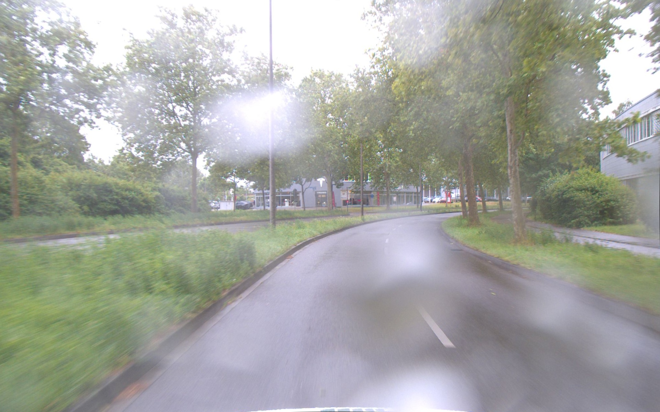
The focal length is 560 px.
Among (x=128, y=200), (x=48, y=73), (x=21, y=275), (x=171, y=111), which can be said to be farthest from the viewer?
(x=128, y=200)

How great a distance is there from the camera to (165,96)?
3654 cm

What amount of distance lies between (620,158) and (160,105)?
33.3m

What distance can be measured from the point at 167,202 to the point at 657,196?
4304 centimetres

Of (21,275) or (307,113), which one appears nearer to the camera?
(21,275)

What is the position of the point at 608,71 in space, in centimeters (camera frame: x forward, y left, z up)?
(1977, -972, 446)

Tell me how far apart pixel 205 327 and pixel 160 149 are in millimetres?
32809

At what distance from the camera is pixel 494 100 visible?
62.8ft

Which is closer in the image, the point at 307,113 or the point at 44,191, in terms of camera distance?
the point at 44,191

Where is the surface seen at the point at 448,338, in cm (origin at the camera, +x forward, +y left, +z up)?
(668, -136, -156)

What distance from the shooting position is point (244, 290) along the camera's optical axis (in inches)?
388

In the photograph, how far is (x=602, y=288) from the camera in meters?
9.53

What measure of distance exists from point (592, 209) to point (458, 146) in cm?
858

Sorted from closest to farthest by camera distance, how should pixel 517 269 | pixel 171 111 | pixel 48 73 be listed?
pixel 517 269
pixel 48 73
pixel 171 111

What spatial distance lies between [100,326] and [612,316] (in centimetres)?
721

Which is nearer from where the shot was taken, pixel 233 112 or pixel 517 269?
pixel 517 269

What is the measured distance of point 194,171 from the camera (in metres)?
40.8

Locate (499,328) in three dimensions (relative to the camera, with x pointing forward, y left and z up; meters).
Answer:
(7.30, -2.16, -1.58)

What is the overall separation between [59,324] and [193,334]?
1.93 meters

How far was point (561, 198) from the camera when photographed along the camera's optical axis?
36.7m

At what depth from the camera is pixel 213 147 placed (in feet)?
123

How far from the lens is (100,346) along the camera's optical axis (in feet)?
15.6

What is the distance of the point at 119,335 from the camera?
4974mm
